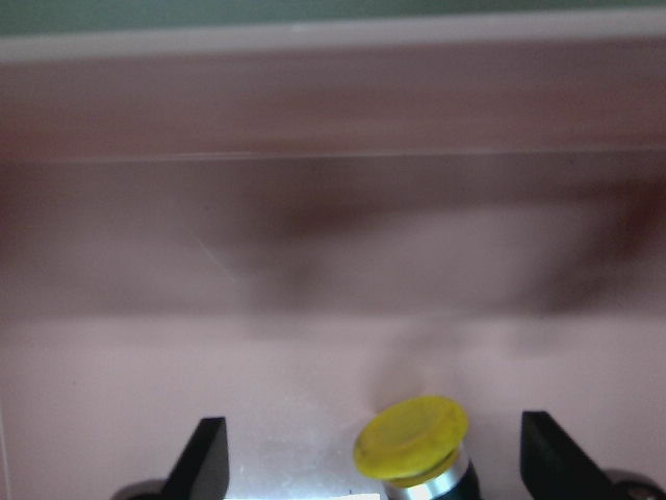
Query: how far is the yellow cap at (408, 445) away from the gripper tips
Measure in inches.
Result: 0.8
